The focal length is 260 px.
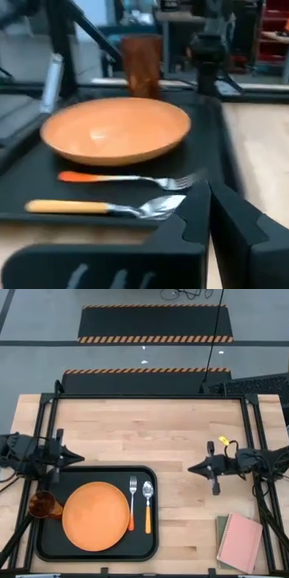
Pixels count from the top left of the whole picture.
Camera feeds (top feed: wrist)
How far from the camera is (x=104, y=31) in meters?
2.51

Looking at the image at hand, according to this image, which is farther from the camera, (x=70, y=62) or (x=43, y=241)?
(x=70, y=62)

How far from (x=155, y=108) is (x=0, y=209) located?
316 millimetres

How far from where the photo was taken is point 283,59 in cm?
352.3

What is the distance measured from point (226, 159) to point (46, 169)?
0.27m

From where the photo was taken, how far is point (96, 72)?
340.4 cm

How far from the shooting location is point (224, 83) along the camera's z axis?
686mm

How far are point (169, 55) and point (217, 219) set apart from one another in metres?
2.85

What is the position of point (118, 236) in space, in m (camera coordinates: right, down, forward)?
(-0.027, 0.098, 0.284)

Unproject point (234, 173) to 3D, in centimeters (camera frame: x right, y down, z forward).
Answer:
(12.1, 3.9, 33.9)

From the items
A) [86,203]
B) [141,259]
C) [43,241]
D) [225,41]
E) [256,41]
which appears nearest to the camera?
[141,259]

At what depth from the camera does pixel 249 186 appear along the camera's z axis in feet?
1.13

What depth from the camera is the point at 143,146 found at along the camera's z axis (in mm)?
447

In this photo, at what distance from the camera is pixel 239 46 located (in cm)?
373.9

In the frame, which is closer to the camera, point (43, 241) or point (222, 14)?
point (43, 241)

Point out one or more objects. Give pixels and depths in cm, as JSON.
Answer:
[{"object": "plate", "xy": [117, 129], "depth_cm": 51.0}]

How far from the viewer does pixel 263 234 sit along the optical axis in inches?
2.30

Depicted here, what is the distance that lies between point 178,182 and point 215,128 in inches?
7.47
